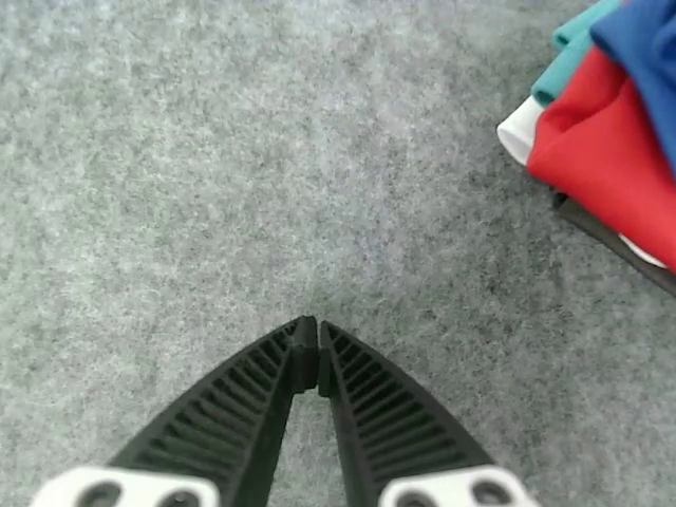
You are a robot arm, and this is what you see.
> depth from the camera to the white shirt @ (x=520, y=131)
It's roughly 12.9 cm from the lens.
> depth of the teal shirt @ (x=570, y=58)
It's roughly 11.5 cm from the lens.
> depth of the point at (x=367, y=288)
It's roughly 14.0 cm from the lens.
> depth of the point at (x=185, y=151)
It's roughly 14.1 cm from the lens.
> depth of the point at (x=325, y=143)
It's roughly 14.3 cm from the lens.
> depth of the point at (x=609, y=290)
It's roughly 14.2 cm from the lens.
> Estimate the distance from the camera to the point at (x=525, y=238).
I'd say 14.3 cm.
